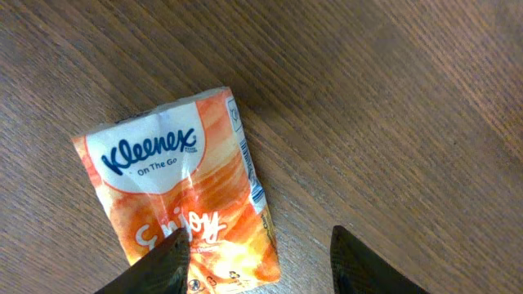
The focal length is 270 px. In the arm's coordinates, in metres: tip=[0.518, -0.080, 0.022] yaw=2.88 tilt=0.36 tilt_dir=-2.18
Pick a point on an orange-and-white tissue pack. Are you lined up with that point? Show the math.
Orange-and-white tissue pack: pixel (167, 162)
Going straight down, the gripper lands at: (257, 233)
Error right in the picture ≈ -0.031 m
Error up in the picture ≈ 0.029 m
Picture right, in the arm's axes = (cos(yaw), sin(yaw)) = (cos(2.88), sin(2.88)) = (-0.966, 0.259)
Picture up, in the arm's axes = (-sin(yaw), cos(yaw)) = (-0.259, -0.966)
Move = error right × picture right + error up × picture up = -0.031 × (-0.966, 0.259) + 0.029 × (-0.259, -0.966) = (0.022, -0.036) m
New position = tip + move = (0.518, -0.080) + (0.022, -0.036) = (0.540, -0.116) m
Length of the move = √(0.022² + (-0.036)²) = 0.042 m
Lined up (within 0.02 m)? 0.042 ≥ 0.02, so no
